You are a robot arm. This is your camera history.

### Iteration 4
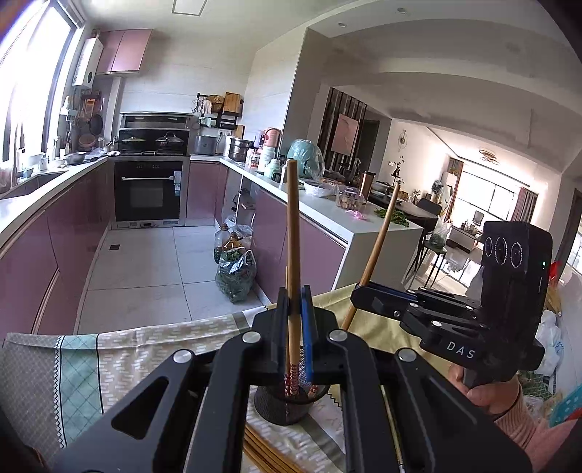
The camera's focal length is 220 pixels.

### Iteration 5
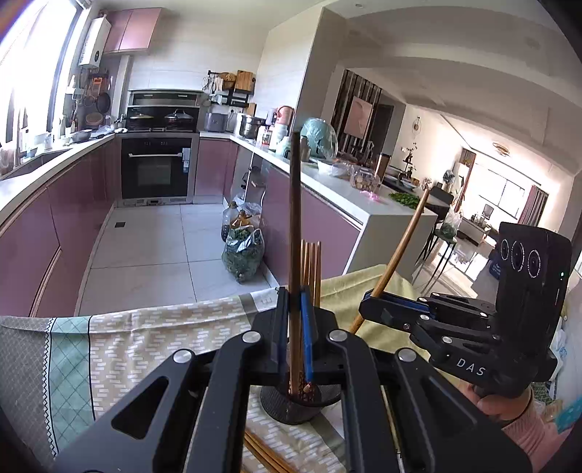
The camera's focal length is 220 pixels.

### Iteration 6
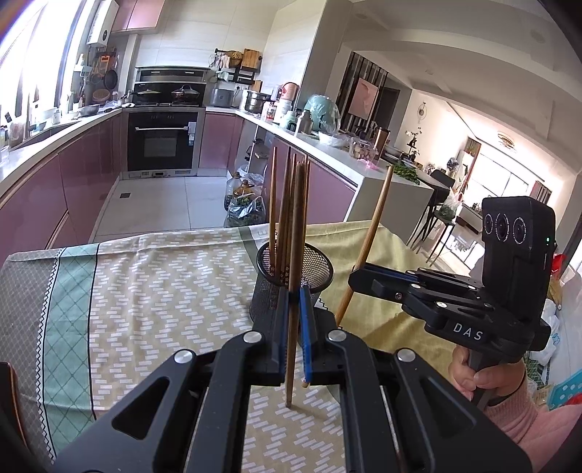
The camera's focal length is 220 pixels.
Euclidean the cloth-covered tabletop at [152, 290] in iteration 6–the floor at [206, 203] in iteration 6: 179 cm
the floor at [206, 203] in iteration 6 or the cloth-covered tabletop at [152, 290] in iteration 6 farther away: the floor
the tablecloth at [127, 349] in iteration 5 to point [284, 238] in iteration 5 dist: 108 cm
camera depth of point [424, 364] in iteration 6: 6 cm
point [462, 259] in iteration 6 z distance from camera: 321 cm
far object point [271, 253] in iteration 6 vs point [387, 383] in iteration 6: point [271, 253] in iteration 6
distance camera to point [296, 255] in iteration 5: 12 cm
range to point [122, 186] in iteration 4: 173 cm
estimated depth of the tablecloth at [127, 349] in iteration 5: 22 cm
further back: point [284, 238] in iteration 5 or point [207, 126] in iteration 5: point [207, 126] in iteration 5
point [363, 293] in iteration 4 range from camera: 17 cm
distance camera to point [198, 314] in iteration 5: 32 cm
